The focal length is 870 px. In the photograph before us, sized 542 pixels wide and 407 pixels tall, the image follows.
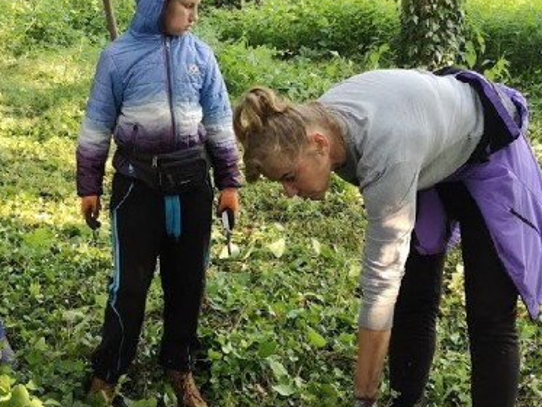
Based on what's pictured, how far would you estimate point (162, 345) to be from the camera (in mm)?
3915

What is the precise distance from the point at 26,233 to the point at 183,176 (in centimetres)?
242

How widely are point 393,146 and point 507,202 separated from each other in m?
0.62

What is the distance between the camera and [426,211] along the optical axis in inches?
129

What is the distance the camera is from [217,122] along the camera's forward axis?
12.3 feet

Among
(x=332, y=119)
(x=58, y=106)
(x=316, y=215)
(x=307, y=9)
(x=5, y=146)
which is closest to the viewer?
(x=332, y=119)

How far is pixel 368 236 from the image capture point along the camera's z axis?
2.79 metres

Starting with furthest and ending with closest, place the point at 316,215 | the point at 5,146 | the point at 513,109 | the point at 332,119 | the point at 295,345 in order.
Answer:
the point at 5,146 > the point at 316,215 > the point at 295,345 > the point at 513,109 > the point at 332,119

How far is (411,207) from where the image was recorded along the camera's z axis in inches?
109

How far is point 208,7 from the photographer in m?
16.3

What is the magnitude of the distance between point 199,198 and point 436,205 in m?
0.97

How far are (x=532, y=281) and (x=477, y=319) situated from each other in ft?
0.81

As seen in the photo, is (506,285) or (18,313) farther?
(18,313)

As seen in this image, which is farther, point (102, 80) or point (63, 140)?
point (63, 140)

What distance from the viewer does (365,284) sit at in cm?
278

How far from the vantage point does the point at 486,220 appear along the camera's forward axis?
311 centimetres

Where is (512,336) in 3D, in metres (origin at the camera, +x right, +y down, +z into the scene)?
(0.86, 0.48, 3.21)

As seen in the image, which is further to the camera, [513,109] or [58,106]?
[58,106]

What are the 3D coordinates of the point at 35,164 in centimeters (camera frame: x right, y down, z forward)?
(-203, -33, 736)

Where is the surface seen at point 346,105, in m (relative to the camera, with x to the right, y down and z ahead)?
(0.23, -0.31, 2.77)

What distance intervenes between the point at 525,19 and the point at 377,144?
10.3 metres

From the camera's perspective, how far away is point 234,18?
14751 millimetres

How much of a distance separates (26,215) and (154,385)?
2.53 m
